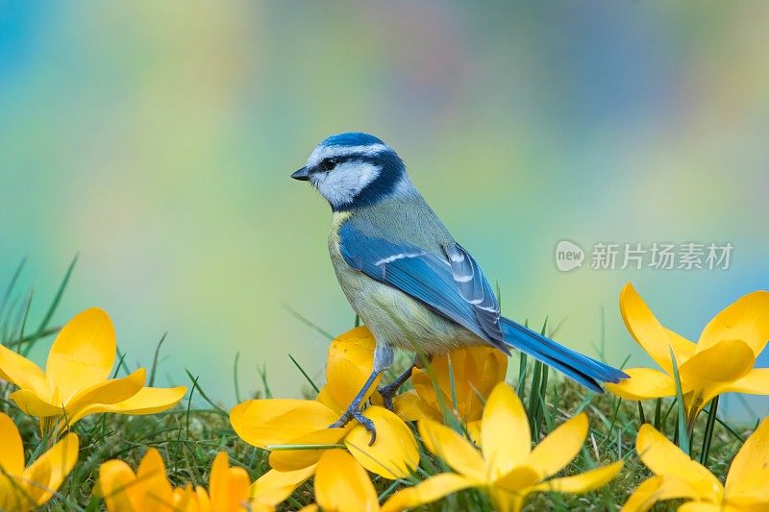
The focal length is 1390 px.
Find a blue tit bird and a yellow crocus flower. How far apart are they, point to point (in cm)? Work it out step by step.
Blue tit bird: pixel (412, 271), depth ≈ 45.3 cm
Yellow crocus flower: pixel (505, 457), depth ≈ 33.6 cm
Gap across the image ≈ 4.8 cm
Depth gap = 45.3 - 33.6 = 11.7 cm
Straight-line distance = √(gap across the image² + depth gap²) = √(4.8² + 11.7²) = 12.6 cm
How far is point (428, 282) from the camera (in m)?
0.448
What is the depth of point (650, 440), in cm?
35.2
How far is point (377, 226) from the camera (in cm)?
47.4
